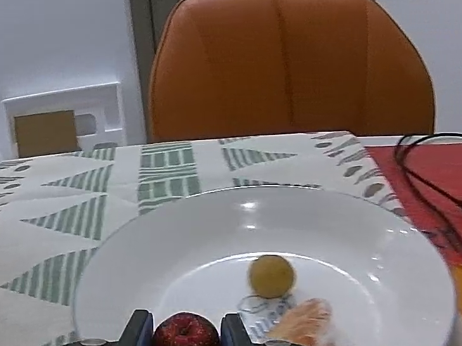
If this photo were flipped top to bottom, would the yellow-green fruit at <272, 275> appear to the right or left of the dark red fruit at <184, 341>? Right.
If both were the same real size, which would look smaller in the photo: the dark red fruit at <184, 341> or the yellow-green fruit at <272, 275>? The yellow-green fruit.
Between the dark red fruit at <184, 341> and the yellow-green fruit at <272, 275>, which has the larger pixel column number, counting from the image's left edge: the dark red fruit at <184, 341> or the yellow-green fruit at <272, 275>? The yellow-green fruit.
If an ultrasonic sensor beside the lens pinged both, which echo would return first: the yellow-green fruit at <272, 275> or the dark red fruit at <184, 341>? The dark red fruit.
